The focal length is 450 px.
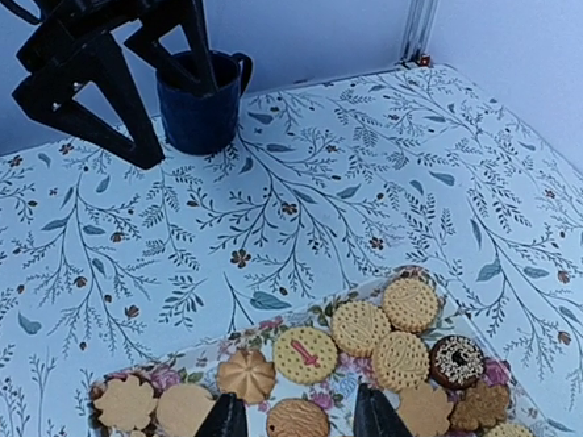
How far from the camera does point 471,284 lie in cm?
38.8

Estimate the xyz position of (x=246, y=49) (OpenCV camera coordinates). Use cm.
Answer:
(-6.2, -23.1, 58.2)

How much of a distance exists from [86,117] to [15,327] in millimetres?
210

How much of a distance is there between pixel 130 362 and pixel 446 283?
10.83 inches

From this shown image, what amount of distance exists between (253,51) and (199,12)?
325 mm

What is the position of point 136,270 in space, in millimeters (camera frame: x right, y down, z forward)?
(-133, 46, 370)

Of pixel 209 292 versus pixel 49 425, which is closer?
pixel 49 425

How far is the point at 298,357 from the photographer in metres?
0.32

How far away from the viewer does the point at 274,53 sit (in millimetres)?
607

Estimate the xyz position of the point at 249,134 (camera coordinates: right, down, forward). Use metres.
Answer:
(-0.048, -0.095, 0.505)

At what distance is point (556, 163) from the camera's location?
524 millimetres

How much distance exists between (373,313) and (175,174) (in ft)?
0.80

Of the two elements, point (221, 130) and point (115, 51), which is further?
point (221, 130)

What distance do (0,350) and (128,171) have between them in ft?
0.74

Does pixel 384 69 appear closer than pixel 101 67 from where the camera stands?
No

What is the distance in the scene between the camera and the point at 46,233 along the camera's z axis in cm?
38.3

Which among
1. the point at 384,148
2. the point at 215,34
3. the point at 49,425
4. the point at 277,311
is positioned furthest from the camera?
the point at 215,34

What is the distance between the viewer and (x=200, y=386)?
1.002ft

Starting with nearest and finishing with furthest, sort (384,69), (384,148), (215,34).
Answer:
(384,148) < (215,34) < (384,69)

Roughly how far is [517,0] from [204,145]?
18.34 inches

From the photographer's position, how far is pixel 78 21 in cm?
19.6

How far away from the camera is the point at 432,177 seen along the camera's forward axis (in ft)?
1.58

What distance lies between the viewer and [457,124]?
0.56 meters
